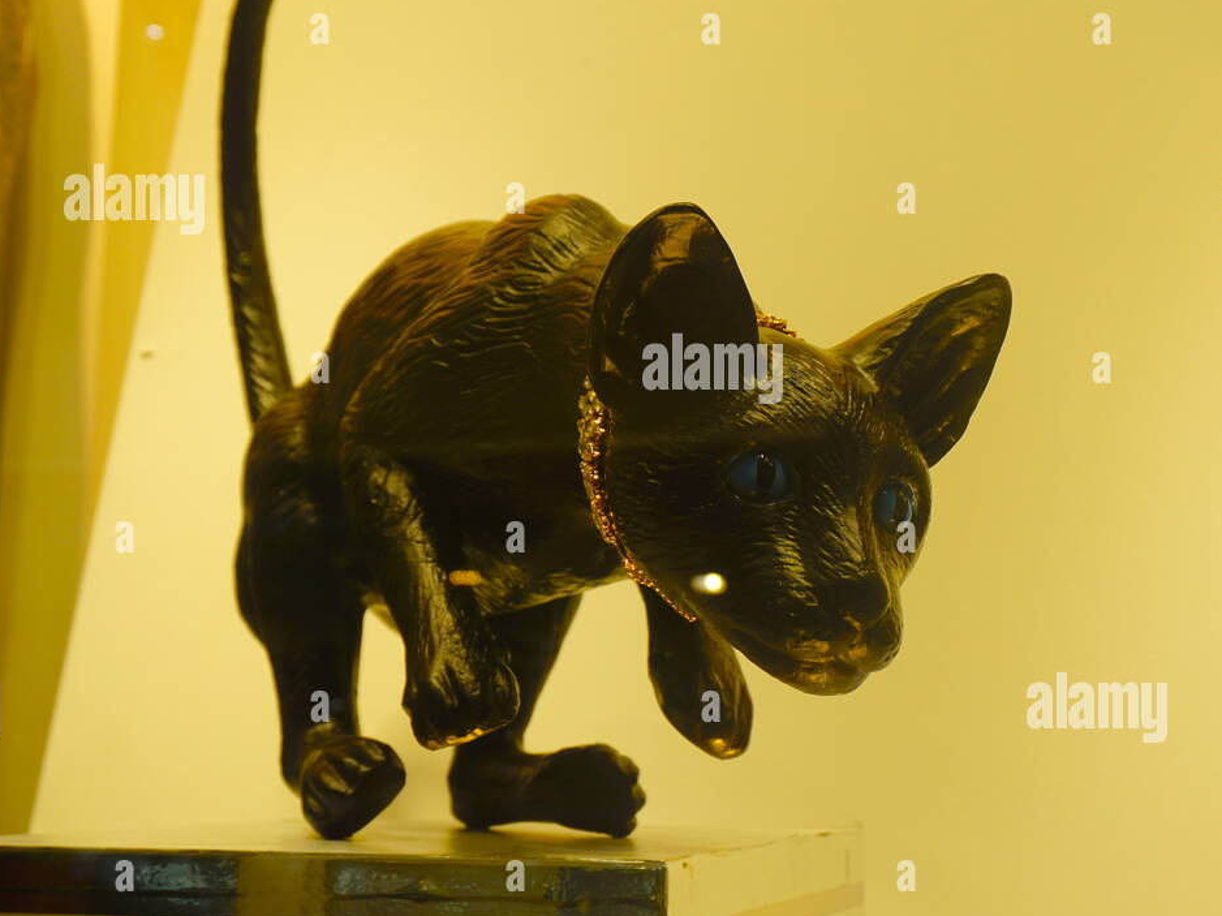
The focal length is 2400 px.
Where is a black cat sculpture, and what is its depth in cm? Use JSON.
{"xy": [567, 477], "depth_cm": 114.0}
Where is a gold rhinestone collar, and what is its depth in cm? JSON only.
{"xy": [594, 472], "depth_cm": 110.7}
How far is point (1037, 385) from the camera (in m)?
1.497
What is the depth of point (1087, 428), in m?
1.486
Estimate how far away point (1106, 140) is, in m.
1.507
